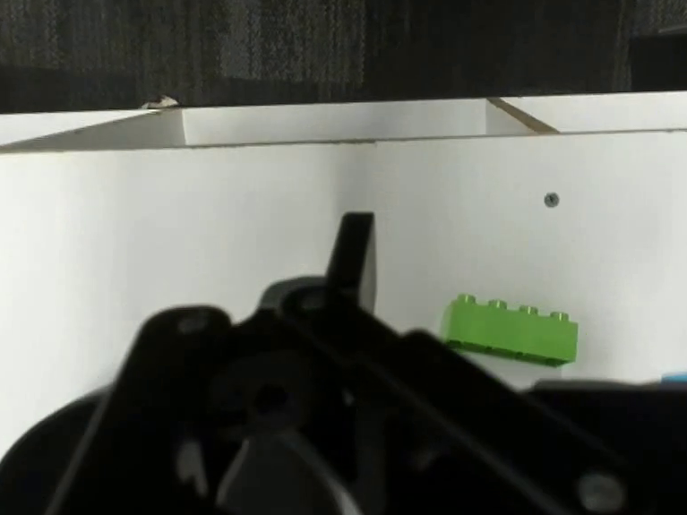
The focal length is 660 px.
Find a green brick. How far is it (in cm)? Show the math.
Pixel: (513, 330)
Edge pixels: (442, 318), (577, 343)
Apparent size = √((577 - 442)² + (343 - 318)²) = 137 px
Physical size ≈ 6.6 cm
Depth = focal length · physical size / apparent size = 660 · 6.6 / 137 = 31.8 cm
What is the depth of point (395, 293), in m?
0.338
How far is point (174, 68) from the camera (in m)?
1.128
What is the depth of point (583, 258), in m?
0.335
